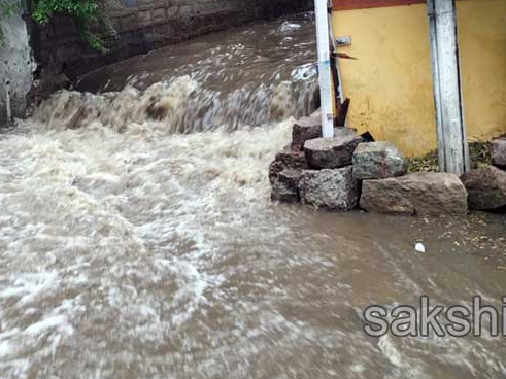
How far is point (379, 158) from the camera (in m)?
5.17
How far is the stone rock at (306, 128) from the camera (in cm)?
573.4
